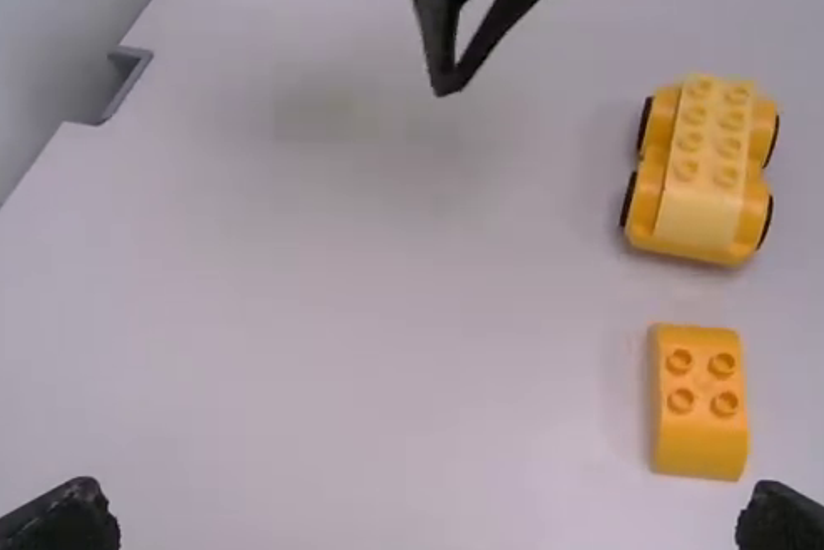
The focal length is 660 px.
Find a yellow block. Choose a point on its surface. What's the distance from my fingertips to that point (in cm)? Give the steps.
Where the fingertips would meet: pixel (423, 517), depth ≈ 9.5 cm
Yellow block: pixel (701, 407), depth ≈ 24.6 cm
Ahead = object depth − fingertip depth = 24.6 − 9.5 = 15.1 cm
Right of the fingertips ≈ 10.6 cm
Down from the fingertips ≈ 1.3 cm
Straight-line distance = √(ahead² + right² + down²) = √(15.1² + 10.6² + 1.3²) = 18.5 cm
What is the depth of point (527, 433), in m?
0.269
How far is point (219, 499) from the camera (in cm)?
27.2
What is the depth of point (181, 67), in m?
0.410
